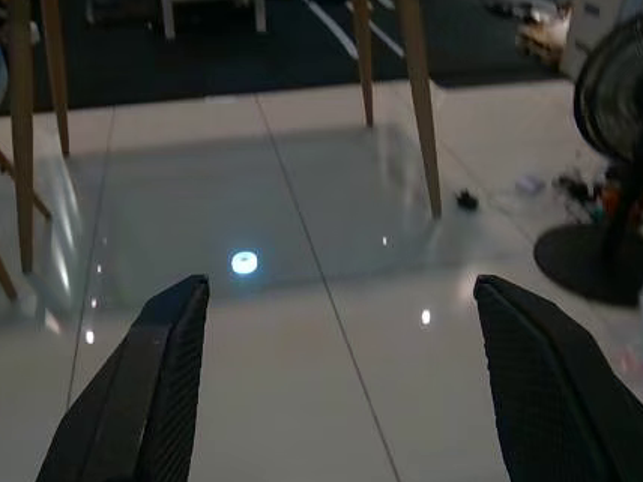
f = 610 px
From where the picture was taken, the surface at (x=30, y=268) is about 1.4 metres away.
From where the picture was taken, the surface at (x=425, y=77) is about 1.4 metres away.
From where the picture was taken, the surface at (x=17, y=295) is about 1.3 metres away.
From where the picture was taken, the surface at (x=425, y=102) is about 1.5 metres away.
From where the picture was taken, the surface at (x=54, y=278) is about 1.4 metres away.
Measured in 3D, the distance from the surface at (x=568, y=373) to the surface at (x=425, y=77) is 1.4 metres.
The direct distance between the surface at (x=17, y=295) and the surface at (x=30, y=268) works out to 0.1 metres.
